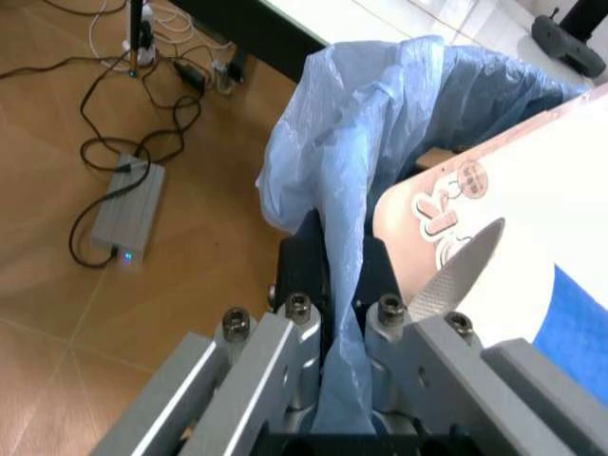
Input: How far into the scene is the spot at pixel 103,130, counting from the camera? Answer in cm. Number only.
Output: 100.2
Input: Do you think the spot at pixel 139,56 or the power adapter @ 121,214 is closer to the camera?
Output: power adapter @ 121,214
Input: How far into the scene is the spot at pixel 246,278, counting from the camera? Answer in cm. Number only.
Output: 99.8
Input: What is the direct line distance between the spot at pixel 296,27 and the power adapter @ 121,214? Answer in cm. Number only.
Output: 80.6
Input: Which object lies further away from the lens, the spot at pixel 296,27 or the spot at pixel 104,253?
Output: spot at pixel 104,253
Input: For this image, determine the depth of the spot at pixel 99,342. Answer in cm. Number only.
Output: 74.8
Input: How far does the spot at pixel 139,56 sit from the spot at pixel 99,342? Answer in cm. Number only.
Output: 81.6
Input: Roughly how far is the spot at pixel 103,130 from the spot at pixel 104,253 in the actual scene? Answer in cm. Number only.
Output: 35.3
